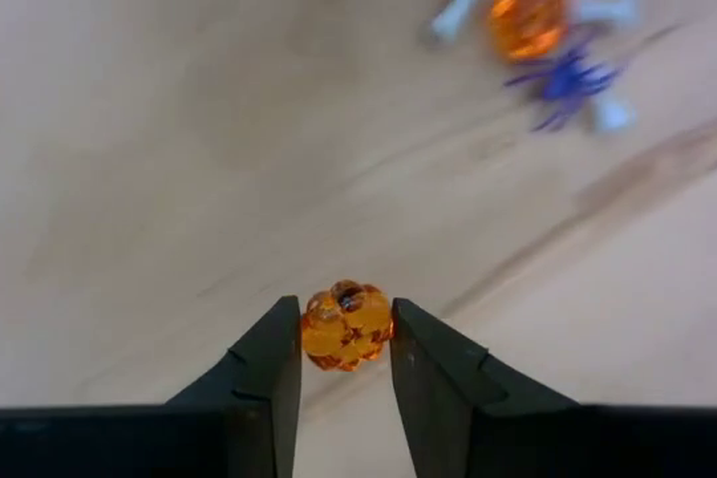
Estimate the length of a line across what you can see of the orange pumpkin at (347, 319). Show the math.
Actual size ≈ 2.1 cm
Opposite edges: (347, 280), (347, 371)
Size in pixels = 371 - 280 = 91 px
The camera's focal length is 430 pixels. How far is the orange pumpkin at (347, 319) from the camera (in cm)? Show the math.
Depth = focal length * actual size / size in pixels = 430 * 2.1 / 91 = 9.9 cm
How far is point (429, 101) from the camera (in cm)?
13.9
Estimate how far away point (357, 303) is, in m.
0.099
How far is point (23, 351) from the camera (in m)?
0.135
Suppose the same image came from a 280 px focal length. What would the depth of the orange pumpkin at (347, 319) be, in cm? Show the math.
Depth = focal length * actual size / size in pixels = 280 * 2.1 / 91 = 6.5 cm
